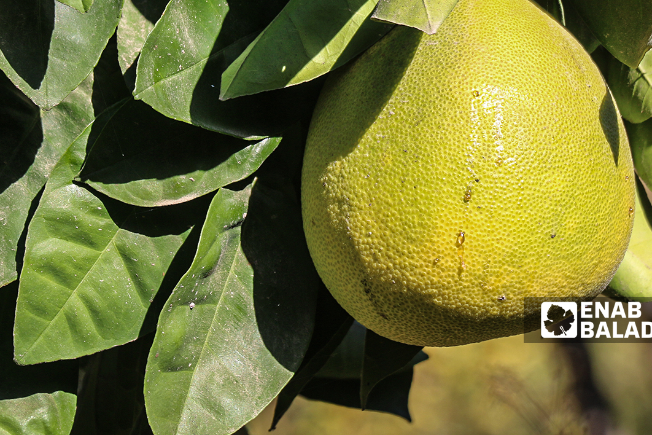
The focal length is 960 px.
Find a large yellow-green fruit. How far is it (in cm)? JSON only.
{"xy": [466, 176], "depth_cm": 39.5}
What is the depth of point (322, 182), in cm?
41.9
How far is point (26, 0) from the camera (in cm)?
39.3
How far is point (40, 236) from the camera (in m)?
0.410
